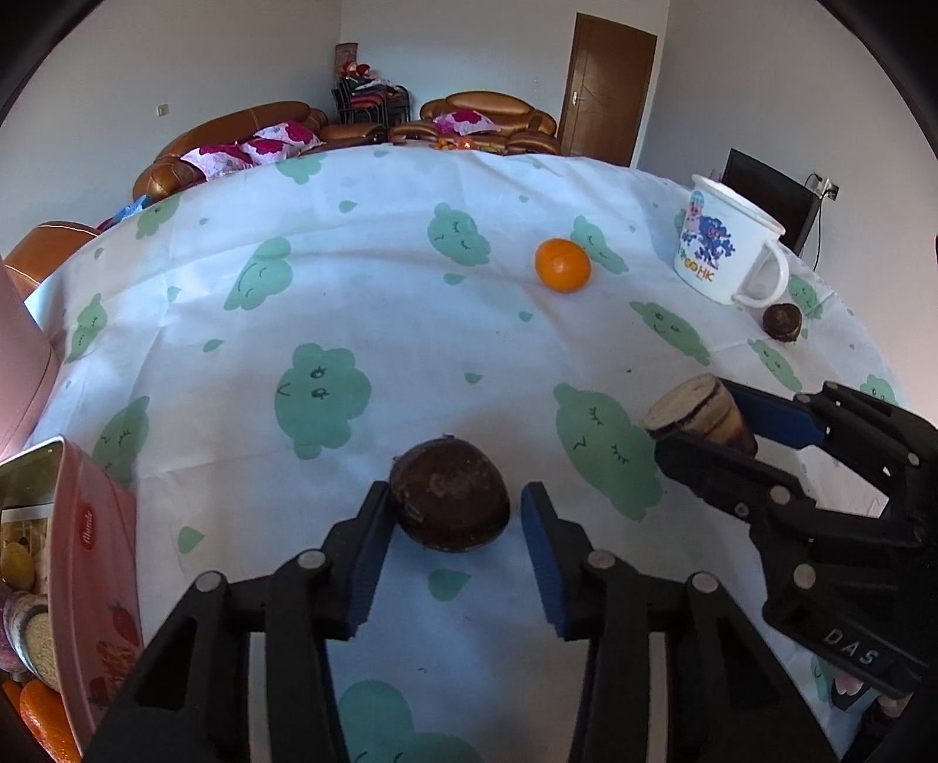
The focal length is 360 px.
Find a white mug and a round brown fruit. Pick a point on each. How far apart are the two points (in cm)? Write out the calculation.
White mug: at (727, 234), depth: about 20.6 cm
Round brown fruit: at (447, 491), depth: about 10.3 cm
Offset in the image plane: about 27.4 cm
Depth offset = 20.6 - 10.3 = 10.3 cm
Distance = sqrt(offset in the image plane^2 + depth offset^2) = sqrt(27.4^2 + 10.3^2) = 29.3 cm
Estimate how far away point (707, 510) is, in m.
0.13
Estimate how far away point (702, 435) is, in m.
0.10
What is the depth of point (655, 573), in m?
0.11
